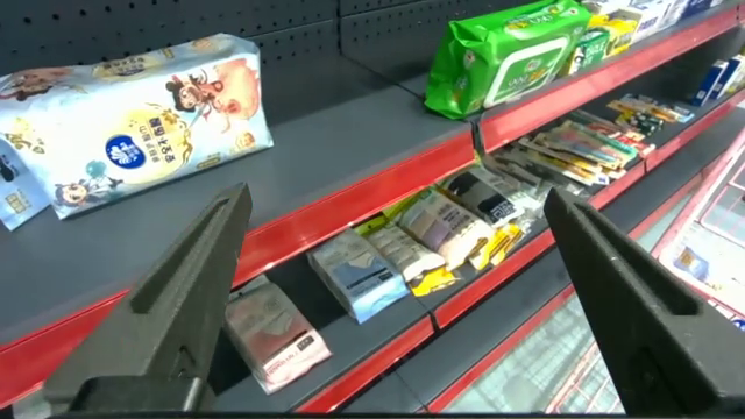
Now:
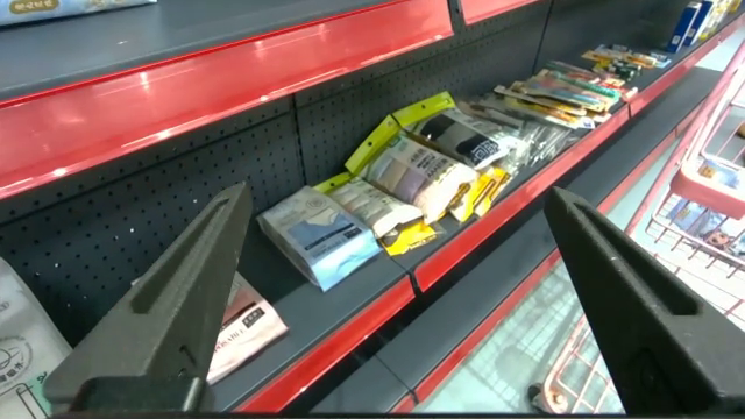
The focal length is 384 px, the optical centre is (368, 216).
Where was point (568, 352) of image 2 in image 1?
[570, 385]
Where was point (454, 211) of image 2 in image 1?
[472, 259]
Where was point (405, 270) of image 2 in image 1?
[427, 310]
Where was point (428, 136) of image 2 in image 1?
[455, 192]
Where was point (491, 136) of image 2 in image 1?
[509, 197]
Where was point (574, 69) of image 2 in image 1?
[597, 120]
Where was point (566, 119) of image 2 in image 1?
[582, 175]
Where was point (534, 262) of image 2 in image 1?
[548, 296]
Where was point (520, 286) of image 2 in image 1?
[531, 320]
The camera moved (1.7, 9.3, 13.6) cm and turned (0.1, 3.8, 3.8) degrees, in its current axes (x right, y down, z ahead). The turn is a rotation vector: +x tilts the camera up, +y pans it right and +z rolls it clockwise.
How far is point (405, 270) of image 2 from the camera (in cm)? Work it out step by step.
In image 1: (427, 310)
Lens distortion: small
With the camera's turn undone = (427, 310) rotated by (-0.1, -3.8, -3.8) degrees = (407, 307)
Parallax in y = 307 − 270 = 37 px
Pixels from centre = 307 − 216 = 91 px
Depth = (focal length × move down − pixels from centre × move ahead) ÷ parallax = (384 × 9.3 − 91 × 13.6) ÷ 37 = (3571.2 − 1237.6) ÷ 37 = 2333.6 ÷ 37 = 63.1 cm
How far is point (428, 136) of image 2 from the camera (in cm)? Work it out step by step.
In image 1: (455, 192)
Lens distortion: small
With the camera's turn undone = (455, 192) rotated by (-0.1, -3.8, -3.8) degrees = (427, 188)
Parallax in y = 188 − 136 = 52 px
Pixels from centre = 188 − 216 = -28 px
Depth = (focal length × move down − pixels from centre × move ahead) ÷ parallax = (384 × 9.3 − (-28) × 13.6) ÷ 52 = (3571.2 − (-380.8)) ÷ 52 = 3952 ÷ 52 = 76.0 cm
